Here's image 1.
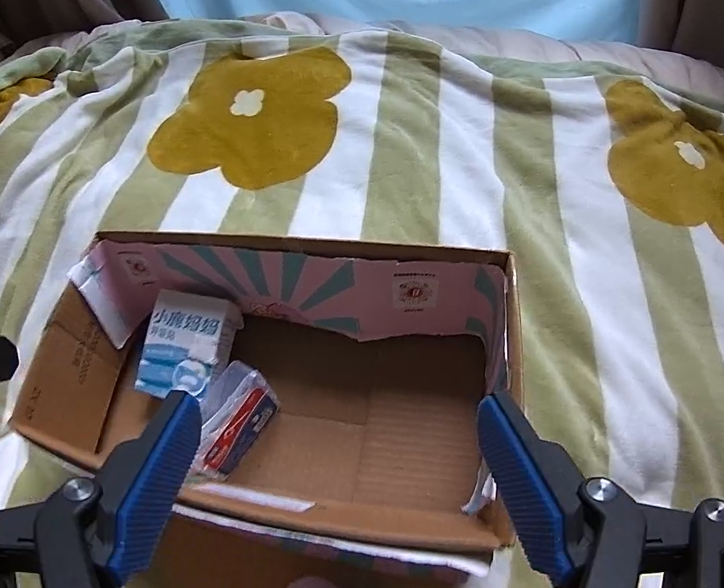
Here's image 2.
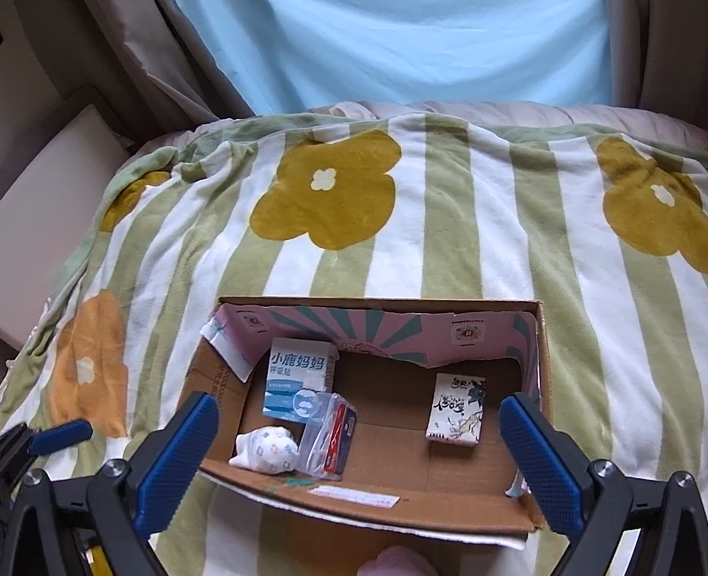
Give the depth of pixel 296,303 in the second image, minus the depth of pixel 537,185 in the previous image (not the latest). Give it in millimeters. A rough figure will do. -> -97 millimetres
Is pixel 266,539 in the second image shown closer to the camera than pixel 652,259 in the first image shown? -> yes
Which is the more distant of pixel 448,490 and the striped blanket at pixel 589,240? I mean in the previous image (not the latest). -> the striped blanket at pixel 589,240
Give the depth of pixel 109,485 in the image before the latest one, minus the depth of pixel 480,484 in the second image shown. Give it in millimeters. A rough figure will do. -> -174 millimetres
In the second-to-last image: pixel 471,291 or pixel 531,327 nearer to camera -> pixel 471,291
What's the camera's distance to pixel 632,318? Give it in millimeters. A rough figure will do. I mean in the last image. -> around 288 millimetres
